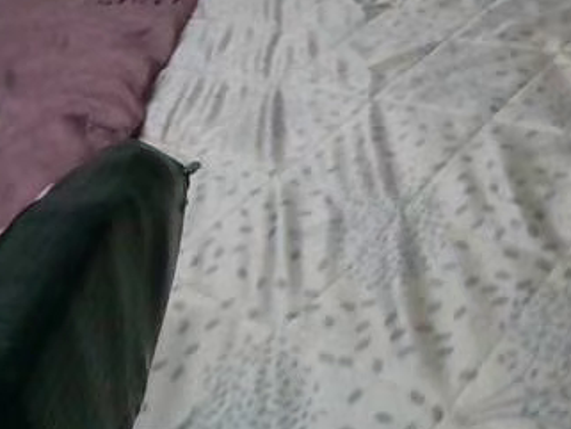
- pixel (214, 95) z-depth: 585 millimeters
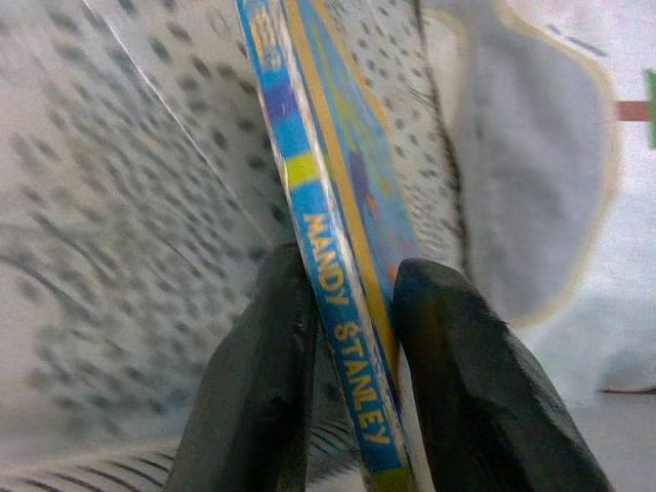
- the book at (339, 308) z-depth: 74 millimeters
